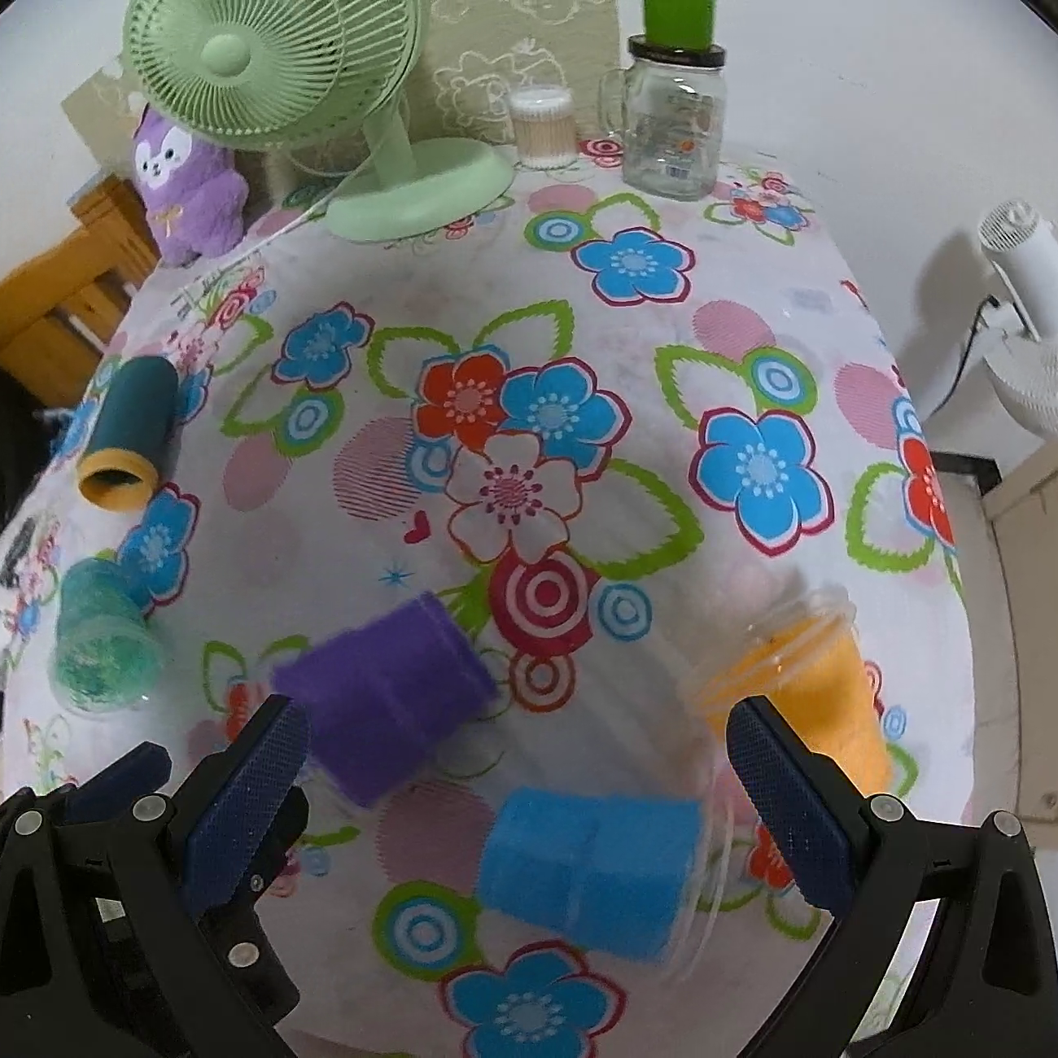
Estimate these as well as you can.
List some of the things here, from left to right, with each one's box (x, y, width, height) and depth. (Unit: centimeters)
- purple cup: [273, 593, 225, 214], 16.5 cm
- blue plastic cup: [477, 788, 234, 176], 13.2 cm
- orange cup: [690, 587, 202, 208], 14.1 cm

